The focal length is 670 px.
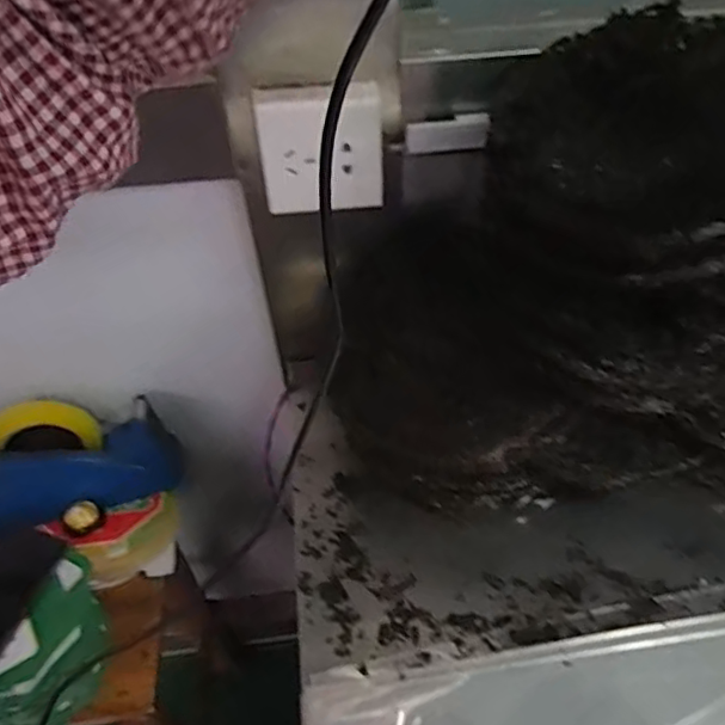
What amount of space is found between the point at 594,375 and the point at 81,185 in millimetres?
299

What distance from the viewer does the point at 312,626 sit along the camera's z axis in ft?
1.580

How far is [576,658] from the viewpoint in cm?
43.2

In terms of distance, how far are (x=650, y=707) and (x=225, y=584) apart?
773 mm

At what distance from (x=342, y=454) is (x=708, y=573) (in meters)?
0.305

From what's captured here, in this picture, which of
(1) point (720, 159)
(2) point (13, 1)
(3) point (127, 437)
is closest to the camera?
(2) point (13, 1)

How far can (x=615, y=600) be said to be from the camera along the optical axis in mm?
472

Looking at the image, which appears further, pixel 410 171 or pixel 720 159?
pixel 410 171

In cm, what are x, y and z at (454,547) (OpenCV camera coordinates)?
(7.1, 14.3, 51.0)

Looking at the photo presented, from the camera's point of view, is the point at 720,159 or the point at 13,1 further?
the point at 720,159

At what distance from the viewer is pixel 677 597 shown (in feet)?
1.530

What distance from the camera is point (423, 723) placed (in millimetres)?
419

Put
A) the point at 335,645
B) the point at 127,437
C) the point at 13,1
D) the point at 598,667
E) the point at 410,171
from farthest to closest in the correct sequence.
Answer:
the point at 127,437
the point at 410,171
the point at 335,645
the point at 598,667
the point at 13,1

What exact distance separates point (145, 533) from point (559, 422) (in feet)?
1.572

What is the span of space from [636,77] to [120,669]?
2.290ft

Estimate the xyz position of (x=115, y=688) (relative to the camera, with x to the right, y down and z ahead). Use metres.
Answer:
(-0.246, 0.327, 0.678)

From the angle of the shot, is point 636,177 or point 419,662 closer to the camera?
point 636,177

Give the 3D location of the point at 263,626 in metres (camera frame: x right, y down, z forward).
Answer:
(-0.161, 0.434, 1.100)

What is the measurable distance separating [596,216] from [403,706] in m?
0.327

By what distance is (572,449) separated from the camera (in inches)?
18.81

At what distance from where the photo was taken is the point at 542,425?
1.443 ft

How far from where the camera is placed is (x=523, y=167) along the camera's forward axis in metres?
0.395

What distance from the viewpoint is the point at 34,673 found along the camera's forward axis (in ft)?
1.982
